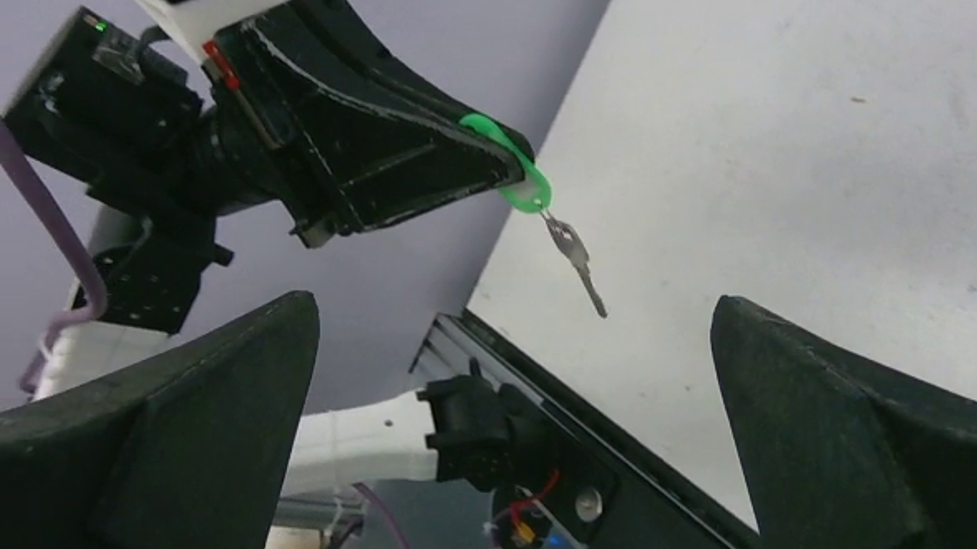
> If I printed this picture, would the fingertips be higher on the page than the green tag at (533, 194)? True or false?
false
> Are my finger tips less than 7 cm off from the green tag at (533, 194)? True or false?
false
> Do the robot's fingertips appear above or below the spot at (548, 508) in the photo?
above
